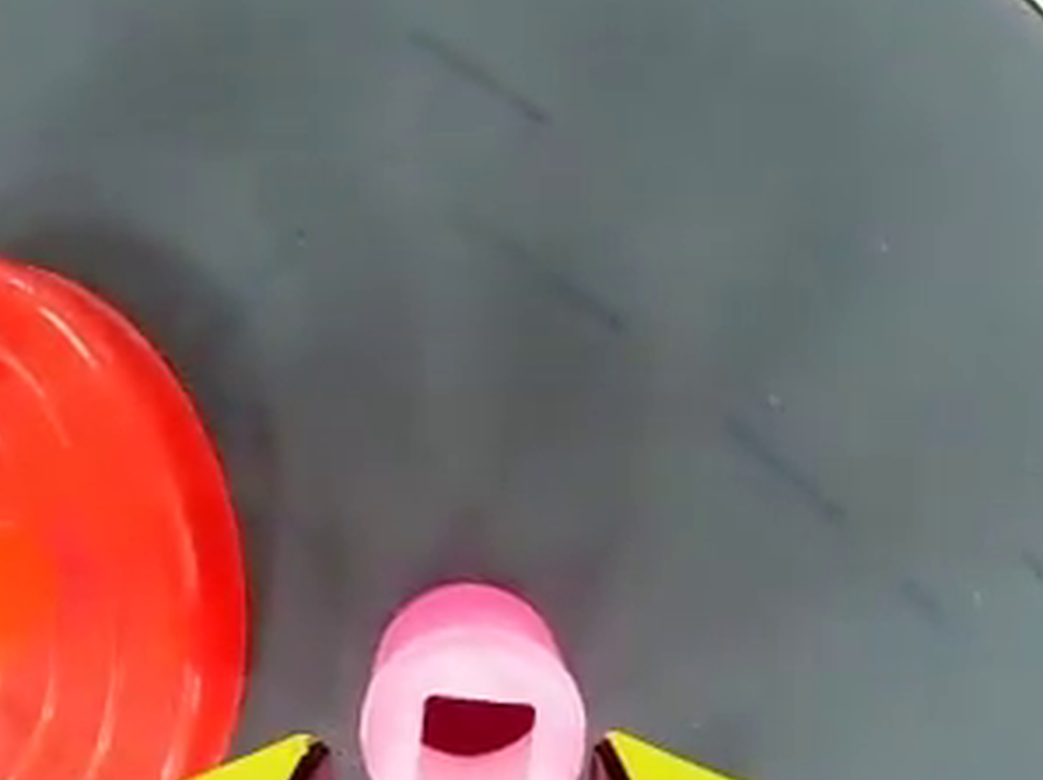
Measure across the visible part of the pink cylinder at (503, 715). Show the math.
Actual size: about 3.4 cm
Opposite edges: (362, 715), (582, 715)
Apparent size = 582 - 362 = 220 px
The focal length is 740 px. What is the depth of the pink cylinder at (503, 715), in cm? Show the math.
Depth = focal length * actual size / apparent size = 740 * 3.4 / 220 = 11.4 cm
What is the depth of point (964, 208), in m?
0.171
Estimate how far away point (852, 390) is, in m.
0.168
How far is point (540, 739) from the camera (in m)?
0.109
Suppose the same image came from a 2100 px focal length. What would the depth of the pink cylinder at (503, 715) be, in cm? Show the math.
Depth = focal length * actual size / apparent size = 2100 * 3.4 / 220 = 32.5 cm
